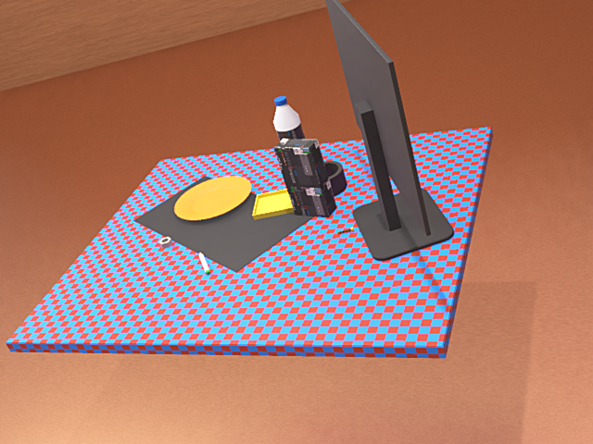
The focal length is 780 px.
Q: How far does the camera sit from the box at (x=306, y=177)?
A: Approx. 1.69 metres
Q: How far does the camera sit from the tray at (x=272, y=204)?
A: Approx. 1.84 metres
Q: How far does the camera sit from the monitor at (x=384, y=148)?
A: Approx. 1.49 metres
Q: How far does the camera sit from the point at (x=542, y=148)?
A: Approx. 2.94 metres
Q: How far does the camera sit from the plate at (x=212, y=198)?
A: Approx. 1.95 metres
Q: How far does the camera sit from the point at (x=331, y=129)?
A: Approx. 3.59 metres
